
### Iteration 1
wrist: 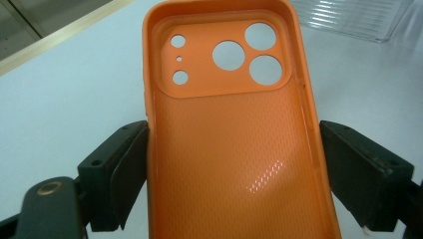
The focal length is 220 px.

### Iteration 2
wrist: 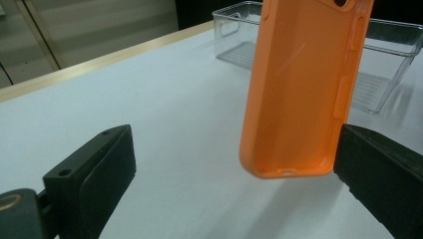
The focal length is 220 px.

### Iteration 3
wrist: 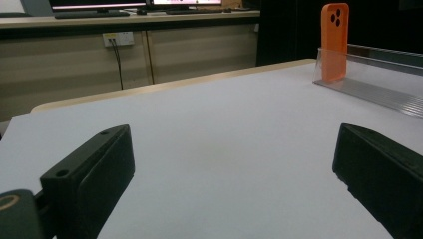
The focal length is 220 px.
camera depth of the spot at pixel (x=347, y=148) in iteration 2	0.086 m.
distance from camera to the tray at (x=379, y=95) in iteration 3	0.370 m.
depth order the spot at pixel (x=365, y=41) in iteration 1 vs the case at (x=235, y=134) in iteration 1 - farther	The spot at pixel (x=365, y=41) in iteration 1.
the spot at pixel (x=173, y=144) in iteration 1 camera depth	0.090 m.
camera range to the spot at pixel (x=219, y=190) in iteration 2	0.182 m.
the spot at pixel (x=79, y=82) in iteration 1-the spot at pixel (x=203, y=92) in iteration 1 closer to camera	The spot at pixel (x=203, y=92) in iteration 1.
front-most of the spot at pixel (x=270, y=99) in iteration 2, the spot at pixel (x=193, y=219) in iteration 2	The spot at pixel (x=270, y=99) in iteration 2.
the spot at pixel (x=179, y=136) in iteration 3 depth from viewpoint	0.292 m.
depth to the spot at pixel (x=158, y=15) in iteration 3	1.424 m.
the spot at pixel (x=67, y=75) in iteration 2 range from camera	0.388 m.
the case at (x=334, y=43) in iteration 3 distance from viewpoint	0.449 m.
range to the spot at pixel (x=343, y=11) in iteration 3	0.439 m.
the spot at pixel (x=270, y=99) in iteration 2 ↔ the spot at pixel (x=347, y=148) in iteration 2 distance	0.044 m.
